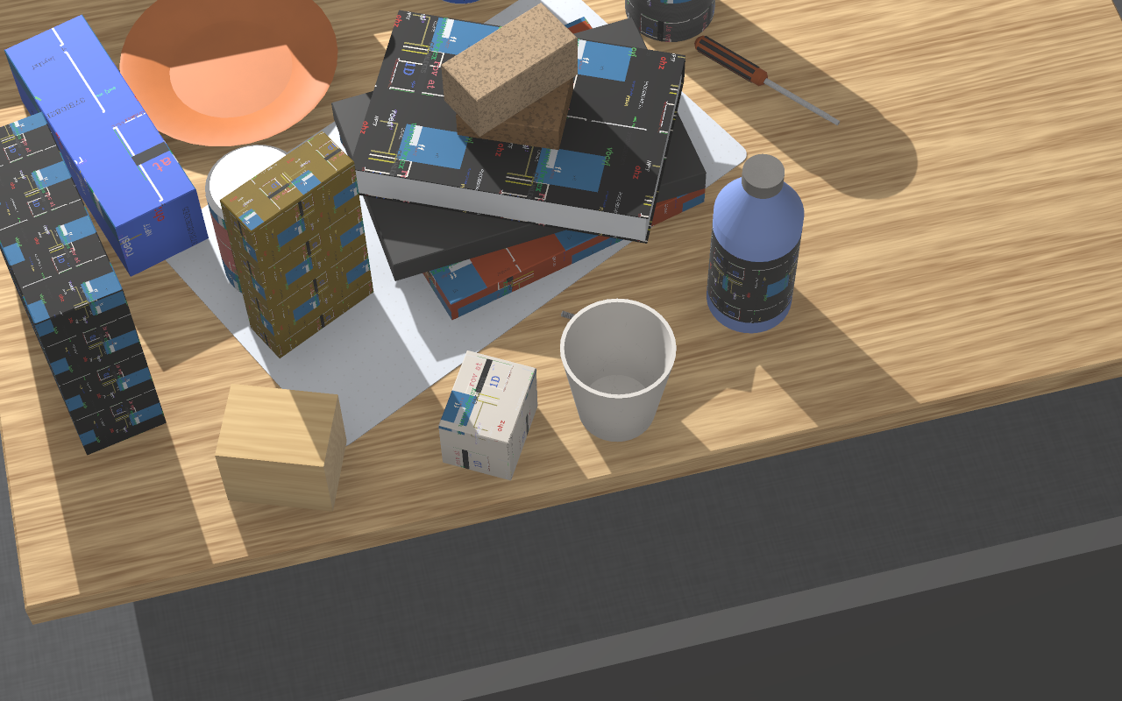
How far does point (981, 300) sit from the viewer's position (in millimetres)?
1744

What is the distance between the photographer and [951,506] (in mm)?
2425

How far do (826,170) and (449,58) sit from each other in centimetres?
31.4

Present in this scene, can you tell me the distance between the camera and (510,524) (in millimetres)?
2420

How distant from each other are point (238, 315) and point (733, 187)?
39.9cm

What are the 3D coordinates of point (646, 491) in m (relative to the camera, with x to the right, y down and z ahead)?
(0.092, 0.152, 2.439)

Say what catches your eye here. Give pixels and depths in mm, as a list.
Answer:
- box (71,291): 1535 mm
- cup (617,364): 1699 mm

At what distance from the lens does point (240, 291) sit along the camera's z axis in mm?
1746

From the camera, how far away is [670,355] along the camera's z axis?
1.628 m

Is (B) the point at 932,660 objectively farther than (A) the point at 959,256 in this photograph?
No

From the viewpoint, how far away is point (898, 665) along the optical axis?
1.611 metres

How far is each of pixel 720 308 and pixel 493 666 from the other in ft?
1.237

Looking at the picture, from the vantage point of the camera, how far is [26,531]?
64.97 inches

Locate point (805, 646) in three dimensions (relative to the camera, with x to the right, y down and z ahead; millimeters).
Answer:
(166, 201, 1536)

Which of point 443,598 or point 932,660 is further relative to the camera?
point 443,598

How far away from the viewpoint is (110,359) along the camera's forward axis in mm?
1595

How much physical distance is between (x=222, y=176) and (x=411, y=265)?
0.516 ft
